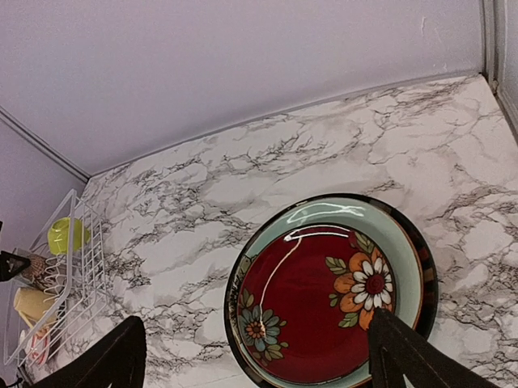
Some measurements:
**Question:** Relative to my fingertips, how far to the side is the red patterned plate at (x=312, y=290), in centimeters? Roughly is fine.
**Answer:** Right 6cm

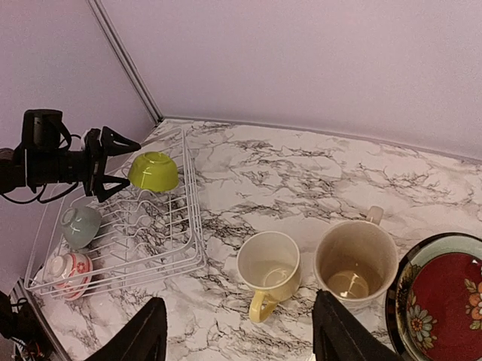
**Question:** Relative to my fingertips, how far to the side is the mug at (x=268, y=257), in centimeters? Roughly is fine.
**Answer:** Right 5cm

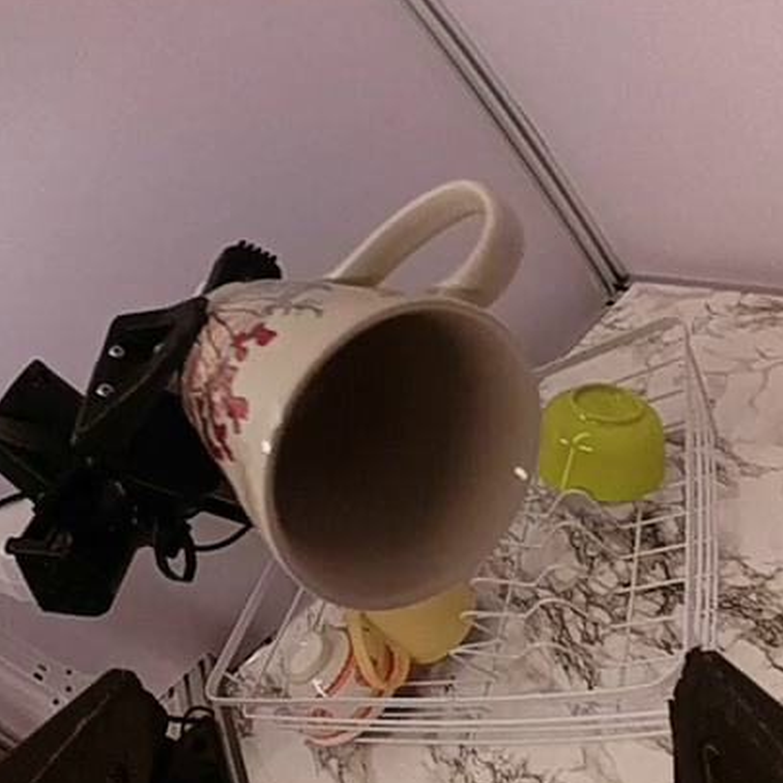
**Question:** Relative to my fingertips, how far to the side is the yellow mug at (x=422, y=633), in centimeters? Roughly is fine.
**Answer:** Right 2cm

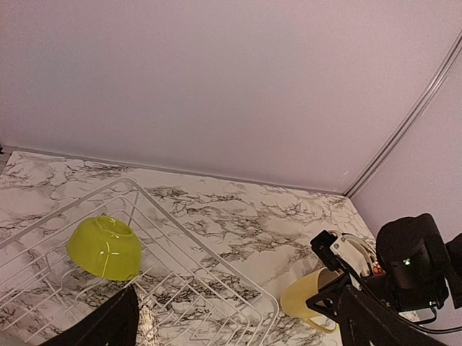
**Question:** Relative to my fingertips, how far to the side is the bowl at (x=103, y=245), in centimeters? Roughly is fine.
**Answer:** Left 17cm

